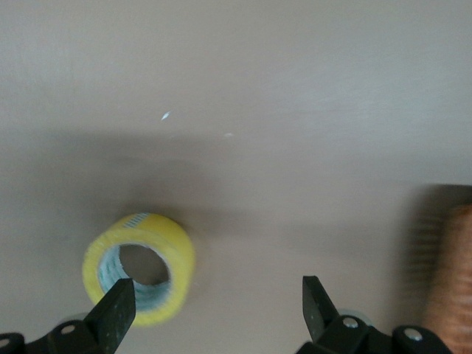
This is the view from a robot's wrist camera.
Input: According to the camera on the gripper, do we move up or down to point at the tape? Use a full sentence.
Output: For pointing at the tape, the required shift in the wrist image is down.
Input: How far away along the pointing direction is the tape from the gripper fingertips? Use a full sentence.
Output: The forward offset of the tape from the gripper's fingertips along the tool axis is 125 mm.
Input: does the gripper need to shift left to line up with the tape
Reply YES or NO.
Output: YES
